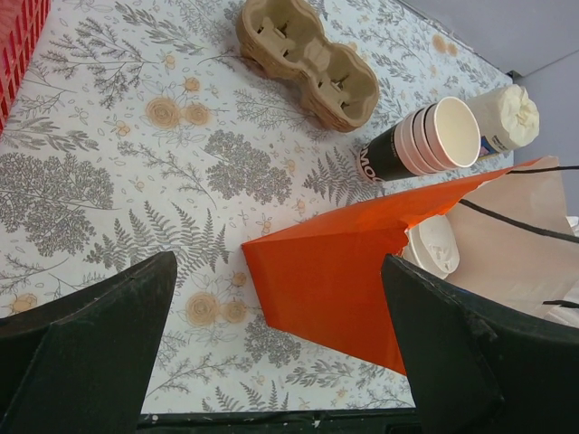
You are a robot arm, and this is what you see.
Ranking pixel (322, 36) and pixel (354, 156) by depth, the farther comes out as pixel (354, 156).
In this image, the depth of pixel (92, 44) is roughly 395 millimeters.
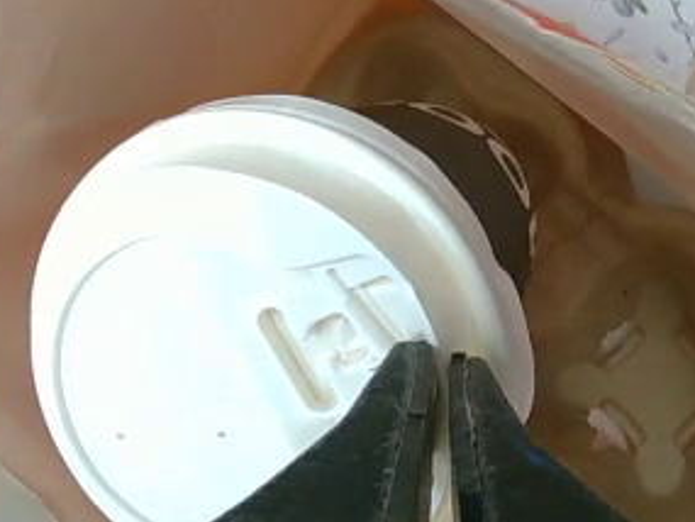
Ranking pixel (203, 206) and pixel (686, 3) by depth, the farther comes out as pixel (686, 3).
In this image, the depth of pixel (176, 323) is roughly 163 millimeters.
